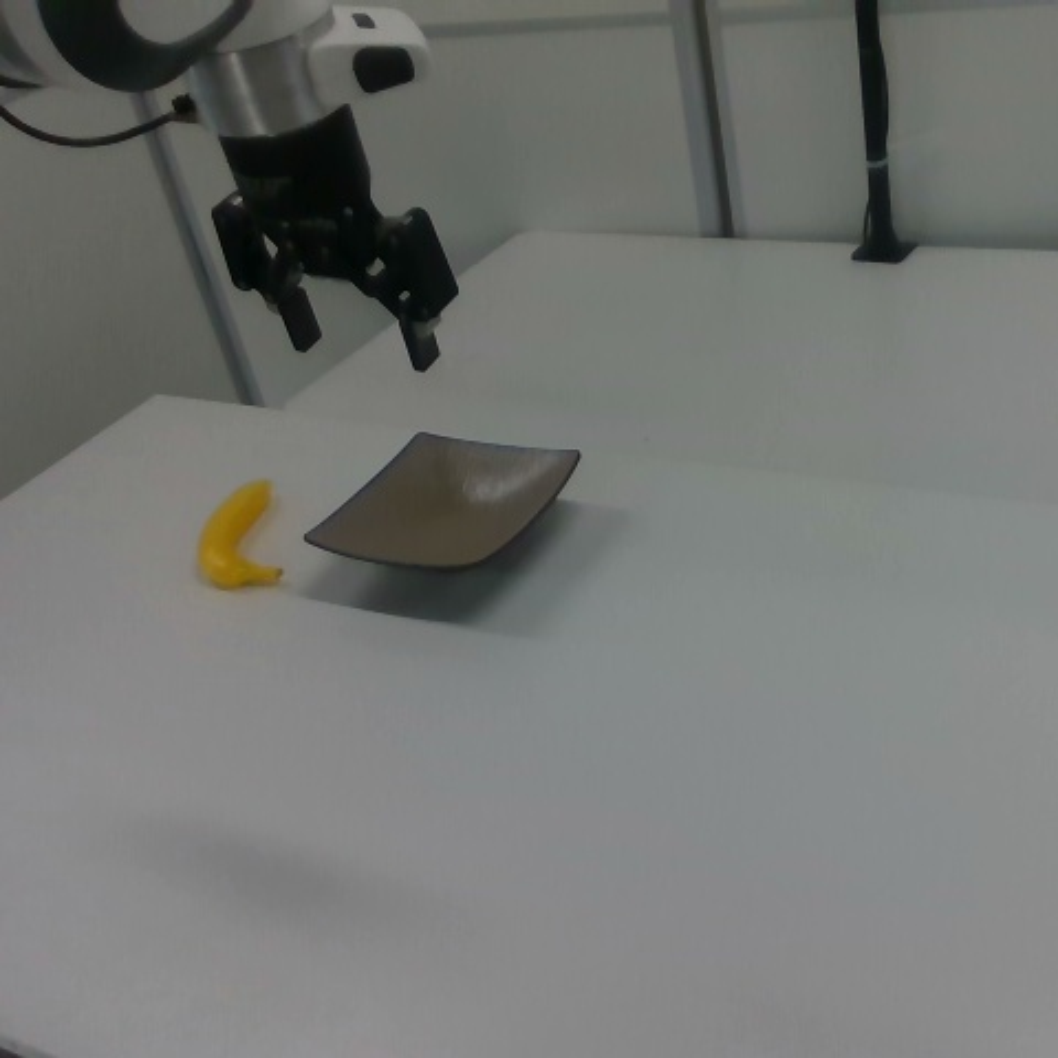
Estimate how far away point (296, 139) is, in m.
0.74
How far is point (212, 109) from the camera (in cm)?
71.4
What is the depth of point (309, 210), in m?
0.76
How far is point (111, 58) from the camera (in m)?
0.61
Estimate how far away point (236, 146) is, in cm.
74.4
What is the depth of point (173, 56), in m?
0.63
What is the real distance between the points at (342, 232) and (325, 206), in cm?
2.8
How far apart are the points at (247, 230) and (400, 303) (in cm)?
11.0
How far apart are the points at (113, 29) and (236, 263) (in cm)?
24.7
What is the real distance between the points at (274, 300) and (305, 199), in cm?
11.4
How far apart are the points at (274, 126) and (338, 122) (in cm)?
4.4
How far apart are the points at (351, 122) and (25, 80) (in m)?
0.17
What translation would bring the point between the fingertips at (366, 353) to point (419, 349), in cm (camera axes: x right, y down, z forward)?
4.1, 0.1, -3.2
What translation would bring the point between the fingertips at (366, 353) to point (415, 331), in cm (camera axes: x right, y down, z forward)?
4.0, -0.8, -4.1
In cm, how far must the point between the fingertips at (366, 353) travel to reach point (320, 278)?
6.2
